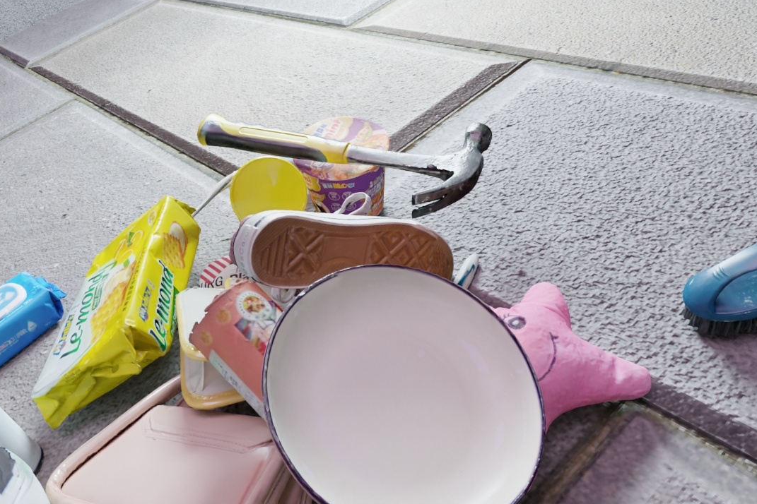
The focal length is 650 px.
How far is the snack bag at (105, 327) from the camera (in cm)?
69.9
